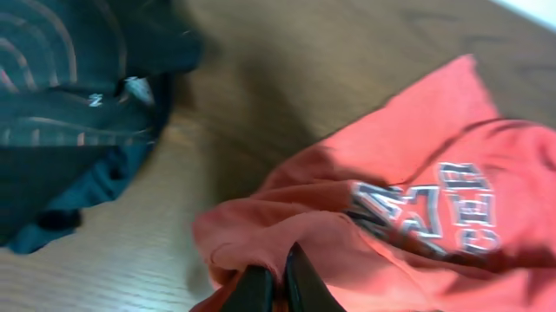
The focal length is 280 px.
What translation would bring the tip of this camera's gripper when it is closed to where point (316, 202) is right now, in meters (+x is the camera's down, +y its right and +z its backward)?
(0.009, 0.035, -0.172)

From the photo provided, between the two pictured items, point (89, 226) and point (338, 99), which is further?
point (338, 99)

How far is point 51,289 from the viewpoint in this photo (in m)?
0.21

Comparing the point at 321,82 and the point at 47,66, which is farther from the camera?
the point at 321,82

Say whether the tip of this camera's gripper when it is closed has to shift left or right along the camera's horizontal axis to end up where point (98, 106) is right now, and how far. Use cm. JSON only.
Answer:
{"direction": "left", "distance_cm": 9.5}

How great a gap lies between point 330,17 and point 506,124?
0.884ft

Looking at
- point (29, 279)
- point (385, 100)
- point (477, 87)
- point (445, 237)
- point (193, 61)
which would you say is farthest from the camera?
point (477, 87)

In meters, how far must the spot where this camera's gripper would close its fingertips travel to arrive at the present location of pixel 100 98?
0.12

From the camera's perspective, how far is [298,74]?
30.7cm

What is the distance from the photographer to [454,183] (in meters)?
0.32

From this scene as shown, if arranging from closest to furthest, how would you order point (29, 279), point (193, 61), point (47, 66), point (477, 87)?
point (47, 66)
point (193, 61)
point (29, 279)
point (477, 87)

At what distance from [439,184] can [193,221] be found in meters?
0.26

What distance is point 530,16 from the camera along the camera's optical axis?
43.5 cm

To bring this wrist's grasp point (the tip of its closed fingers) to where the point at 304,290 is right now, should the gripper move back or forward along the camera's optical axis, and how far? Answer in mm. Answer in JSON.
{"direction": "back", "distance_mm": 34}

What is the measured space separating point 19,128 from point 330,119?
251 mm

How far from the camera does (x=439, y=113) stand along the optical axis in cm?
34.9

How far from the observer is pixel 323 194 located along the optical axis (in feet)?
0.88

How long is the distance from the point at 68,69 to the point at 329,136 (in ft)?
0.76

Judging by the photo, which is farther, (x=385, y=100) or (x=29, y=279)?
(x=385, y=100)

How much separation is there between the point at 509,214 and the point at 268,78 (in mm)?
319

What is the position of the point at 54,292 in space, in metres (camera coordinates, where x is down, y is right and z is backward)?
(0.104, -0.173, -0.214)

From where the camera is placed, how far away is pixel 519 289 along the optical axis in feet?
0.96

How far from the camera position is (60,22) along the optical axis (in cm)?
13.3

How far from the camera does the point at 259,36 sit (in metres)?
0.30

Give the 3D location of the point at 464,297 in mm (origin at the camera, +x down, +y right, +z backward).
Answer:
(138, 180, -273)

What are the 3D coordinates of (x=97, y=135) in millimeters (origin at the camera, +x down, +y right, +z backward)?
(-11, -98, -150)

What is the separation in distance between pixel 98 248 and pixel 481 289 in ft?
1.18
